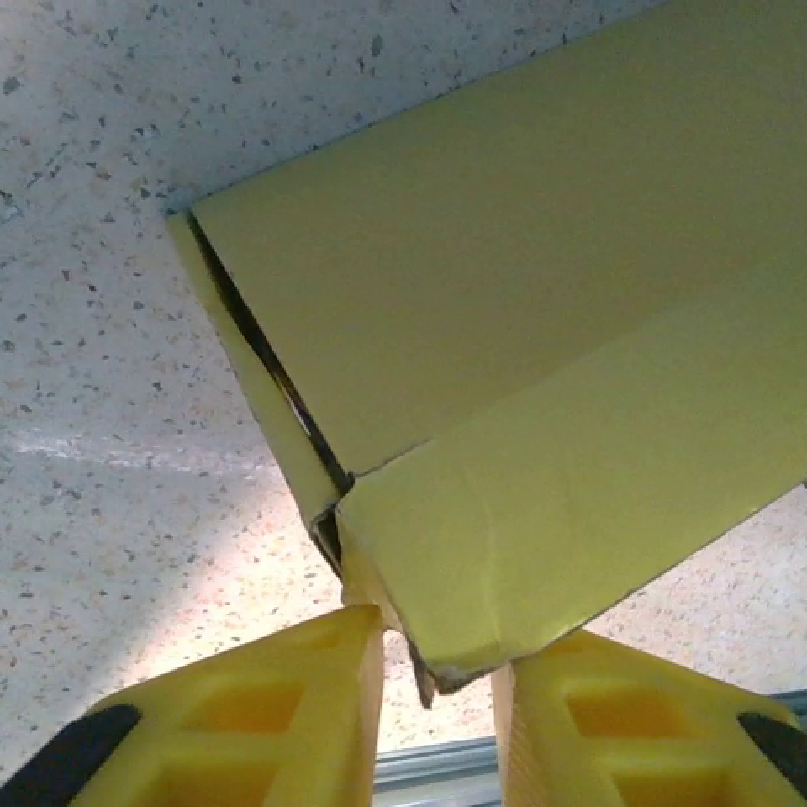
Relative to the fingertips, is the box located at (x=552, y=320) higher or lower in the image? higher
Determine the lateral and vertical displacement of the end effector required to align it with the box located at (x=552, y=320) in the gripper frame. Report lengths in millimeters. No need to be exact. 18mm right, 38mm up
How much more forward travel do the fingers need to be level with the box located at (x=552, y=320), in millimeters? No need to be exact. 29mm
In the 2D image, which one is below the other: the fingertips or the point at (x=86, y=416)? the fingertips
